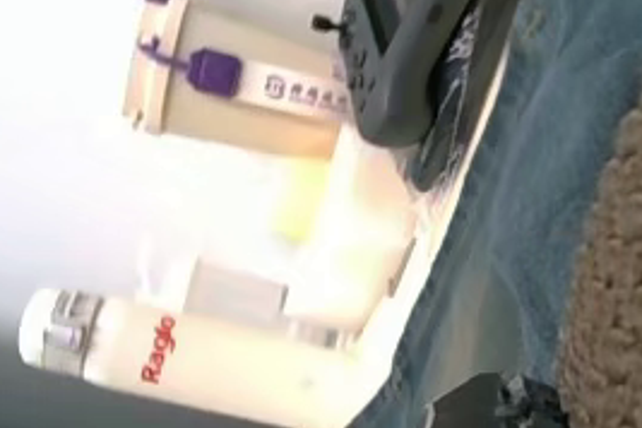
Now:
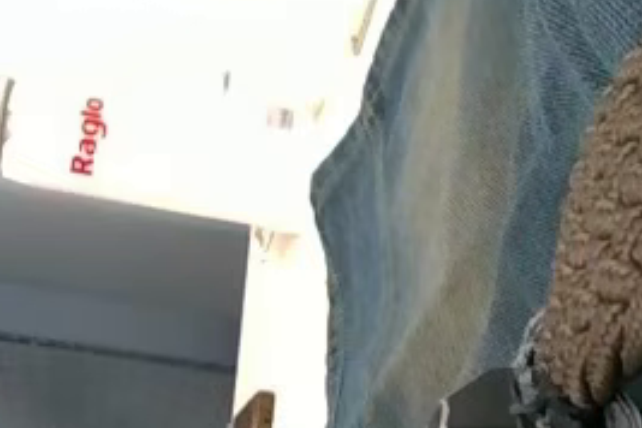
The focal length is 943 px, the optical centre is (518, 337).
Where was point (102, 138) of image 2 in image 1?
[170, 352]
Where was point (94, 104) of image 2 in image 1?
[167, 322]
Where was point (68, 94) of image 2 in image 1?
[144, 313]
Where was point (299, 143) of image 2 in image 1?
[338, 364]
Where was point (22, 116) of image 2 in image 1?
[106, 331]
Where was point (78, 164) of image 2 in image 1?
[147, 373]
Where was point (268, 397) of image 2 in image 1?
out of view
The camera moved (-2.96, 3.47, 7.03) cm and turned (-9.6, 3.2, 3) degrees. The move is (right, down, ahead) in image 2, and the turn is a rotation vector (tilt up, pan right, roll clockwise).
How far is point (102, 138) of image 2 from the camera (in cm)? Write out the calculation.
Match in image 1: (170, 352)
Lens distortion: small
Corrected for the turn = (170, 352) rotated by (9.6, -3.2, -3) degrees = (102, 212)
Parallax in y = 212 - 138 = 74 px
Pixels from centre = 212 - 337 = -125 px
Depth = (focal length * move down - pixels from centre * move ahead) / parallax = (943 * 3.47 - (-125) * 7.03) / 74 = (3272.21 - (-878.75)) / 74 = 4150.96 / 74 = 56.1 cm
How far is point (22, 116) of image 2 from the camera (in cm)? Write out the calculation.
Match in image 1: (106, 331)
Lens distortion: too large to triangulate
Depth by eye: about 54.0 cm
